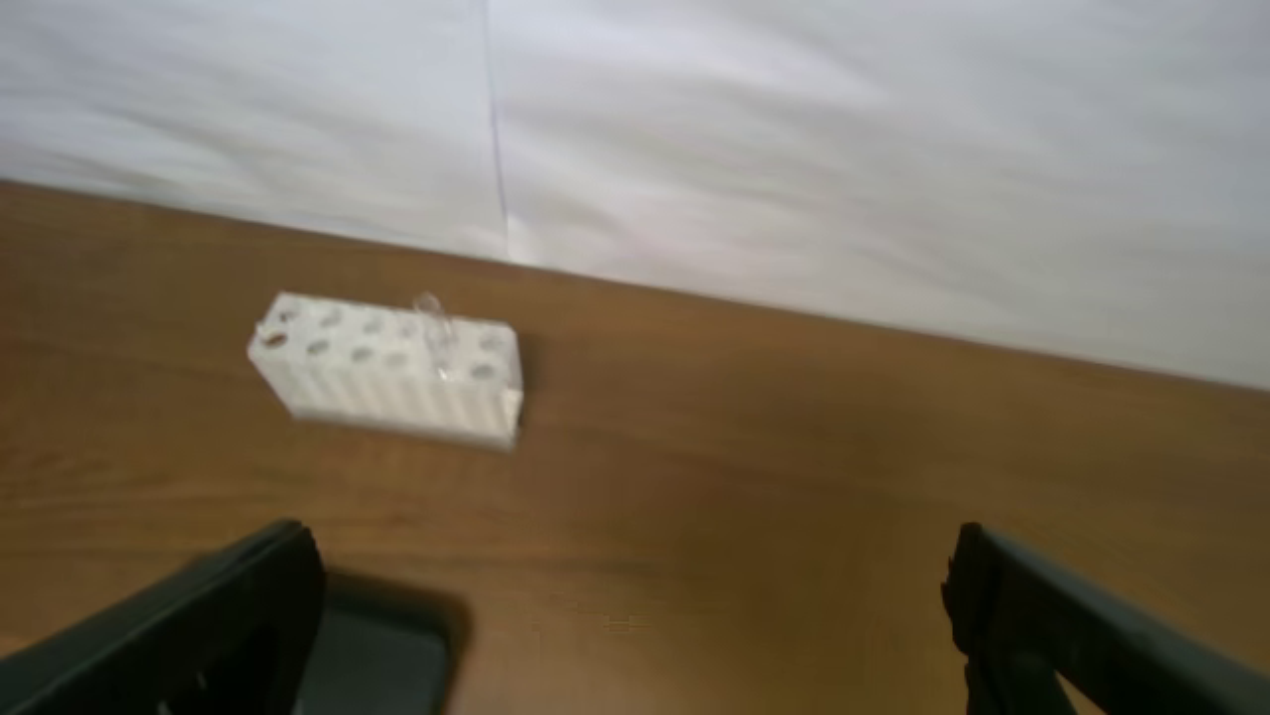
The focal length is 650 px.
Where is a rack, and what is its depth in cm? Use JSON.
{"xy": [387, 368], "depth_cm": 45.2}
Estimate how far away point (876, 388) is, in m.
0.576
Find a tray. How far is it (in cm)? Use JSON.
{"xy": [378, 646], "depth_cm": 42.0}
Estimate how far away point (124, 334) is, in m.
0.543
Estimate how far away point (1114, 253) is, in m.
0.504
